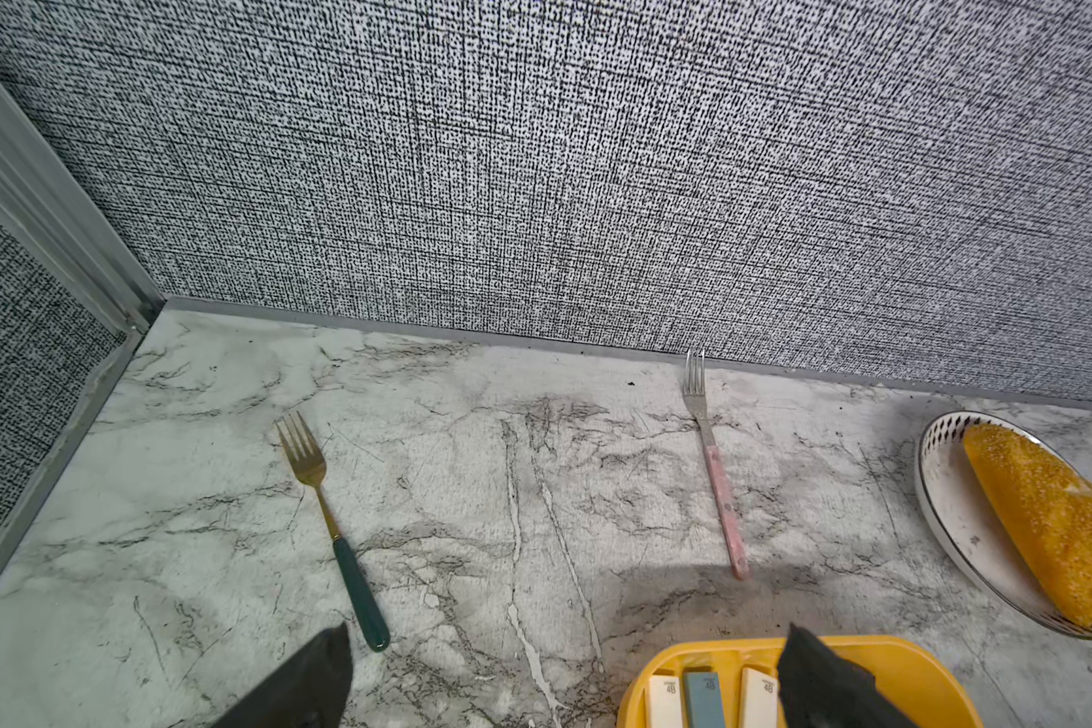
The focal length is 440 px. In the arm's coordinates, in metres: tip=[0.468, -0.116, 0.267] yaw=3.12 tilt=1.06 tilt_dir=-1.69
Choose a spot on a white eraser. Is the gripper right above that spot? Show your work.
White eraser: pixel (757, 726)
Spot straight below the gripper: (490, 689)
Offset right in the image ≈ 0.037 m
Offset up in the image ≈ -0.013 m
Image right, in the arm's axes = (cos(yaw), sin(yaw)) = (cos(3.12), sin(3.12)) = (-1.000, 0.022)
Image up, in the arm's axes = (-sin(yaw), cos(yaw)) = (-0.022, -1.000)
Move = offset right × image right + offset up × image up = 0.037 × (-1.000, 0.022) + (-0.013) × (-0.022, -1.000) = (-0.037, 0.014) m
Target = tip + move = (0.468, -0.116) + (-0.037, 0.014) = (0.431, -0.102) m
Distance to move = √((-0.037)² + 0.014²) = 0.040 m
Lined up (within 0.02 m)? 0.040 ≥ 0.02, so no
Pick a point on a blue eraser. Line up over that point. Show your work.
Blue eraser: pixel (705, 707)
Spot straight below the gripper: (490, 689)
Offset right in the image ≈ 0.146 m
Offset up in the image ≈ -0.010 m
Image right, in the arm's axes = (cos(yaw), sin(yaw)) = (cos(3.12), sin(3.12)) = (-1.000, 0.022)
Image up, in the arm's axes = (-sin(yaw), cos(yaw)) = (-0.022, -1.000)
Move = offset right × image right + offset up × image up = 0.146 × (-1.000, 0.022) + (-0.010) × (-0.022, -1.000) = (-0.146, 0.013) m
Target = tip + move = (0.468, -0.116) + (-0.146, 0.013) = (0.322, -0.103) m
Distance to move = √((-0.146)² + 0.013²) = 0.147 m
Lined up to begin with (within 0.02 m)? 0.147 ≥ 0.02, so no
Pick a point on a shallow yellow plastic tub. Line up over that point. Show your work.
Shallow yellow plastic tub: pixel (918, 685)
Spot straight below the gripper: (490, 689)
Offset right in the image ≈ 0.299 m
Offset up in the image ≈ 0.001 m
Image right, in the arm's axes = (cos(yaw), sin(yaw)) = (cos(3.12), sin(3.12)) = (-1.000, 0.022)
Image up, in the arm's axes = (-sin(yaw), cos(yaw)) = (-0.022, -1.000)
Move = offset right × image right + offset up × image up = 0.299 × (-1.000, 0.022) + 0.001 × (-0.022, -1.000) = (-0.299, 0.006) m
Target = tip + move = (0.468, -0.116) + (-0.299, 0.006) = (0.169, -0.110) m
Distance to move = √((-0.299)² + 0.006²) = 0.299 m
Lined up to begin with (within 0.02 m)? 0.299 ≥ 0.02, so no
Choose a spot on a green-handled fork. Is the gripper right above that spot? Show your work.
Green-handled fork: pixel (303, 453)
Spot straight below the gripper: (490, 689)
Offset right in the image ≈ -0.164 m
Offset up in the image ≈ 0.153 m
Image right, in the arm's axes = (cos(yaw), sin(yaw)) = (cos(3.12), sin(3.12)) = (-1.000, 0.022)
Image up, in the arm's axes = (-sin(yaw), cos(yaw)) = (-0.022, -1.000)
Move = offset right × image right + offset up × image up = -0.164 × (-1.000, 0.022) + 0.153 × (-0.022, -1.000) = (0.161, -0.157) m
Target = tip + move = (0.468, -0.116) + (0.161, -0.157) = (0.629, -0.273) m
Distance to move = √(0.161² + (-0.157)²) = 0.225 m
Lined up (within 0.02 m)? 0.225 ≥ 0.02, so no
